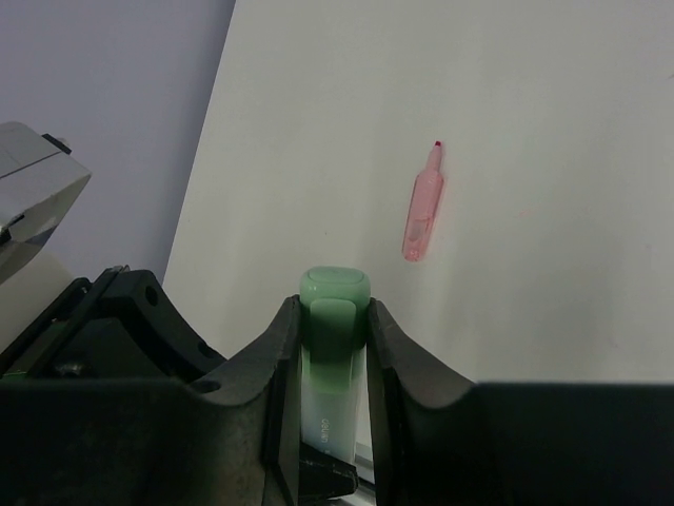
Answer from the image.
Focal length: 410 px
Q: Scanning the photo from top to bottom, do you reach the green pen at pixel column 333, row 292 before the pink pen at pixel column 427, row 192?
A: No
Q: If the image is read out row by row starting from the top, is the green pen at pixel column 333, row 292 reached after the pink pen at pixel column 427, row 192?
A: Yes
